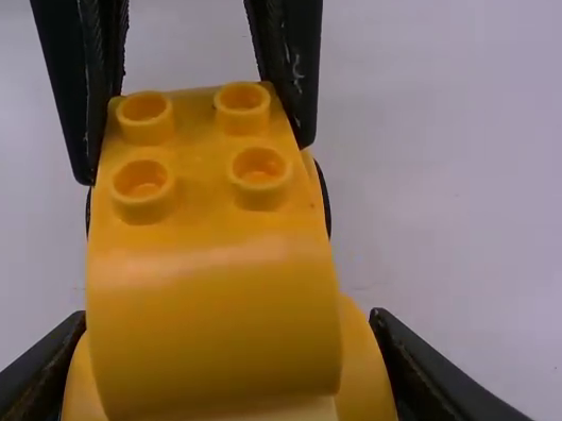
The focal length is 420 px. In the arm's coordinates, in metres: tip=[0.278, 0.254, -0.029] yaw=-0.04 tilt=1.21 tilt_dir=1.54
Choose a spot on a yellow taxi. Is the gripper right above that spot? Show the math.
Yellow taxi: at (214, 316)
Going straight down, the gripper lands at: (233, 335)
Error right in the image ≈ -0.002 m
Error up in the image ≈ -0.014 m (measured parallel to the ground, though from here the point appears above the landing spot)
Image right, in the arm's axes = (cos(yaw), sin(yaw)) = (cos(-0.04), sin(-0.04)) = (0.999, -0.040)
Image up, in the arm's axes = (-sin(yaw), cos(yaw)) = (0.040, 0.999)
Move = error right × image right + error up × image up = -0.002 × (0.999, -0.040) + (-0.014) × (0.040, 0.999) = (-0.003, -0.014) m
Goal = tip + move = (0.278, 0.254) + (-0.003, -0.014) = (0.275, 0.240) m
Length of the move = √((-0.003)² + (-0.014)²) = 0.014 m
Lined up (within 0.02 m)? 0.014 < 0.02, so yes
